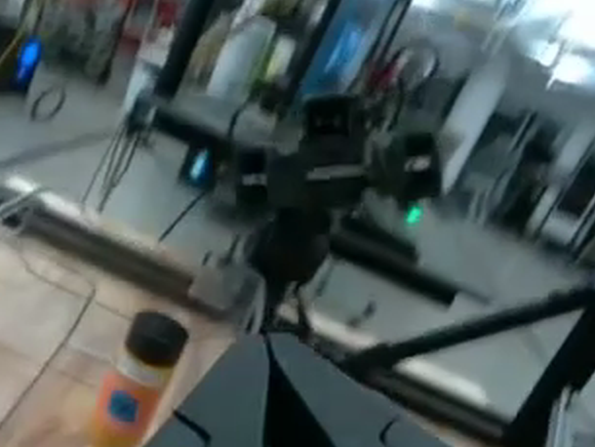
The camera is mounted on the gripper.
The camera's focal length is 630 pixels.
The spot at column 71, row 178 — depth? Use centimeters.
363.4
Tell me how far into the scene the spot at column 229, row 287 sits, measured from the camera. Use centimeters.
78.4
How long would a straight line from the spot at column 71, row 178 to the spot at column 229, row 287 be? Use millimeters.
3137
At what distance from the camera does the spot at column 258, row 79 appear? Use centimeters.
144.0
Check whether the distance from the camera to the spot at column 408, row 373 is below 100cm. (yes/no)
yes
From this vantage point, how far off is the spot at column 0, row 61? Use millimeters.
4318
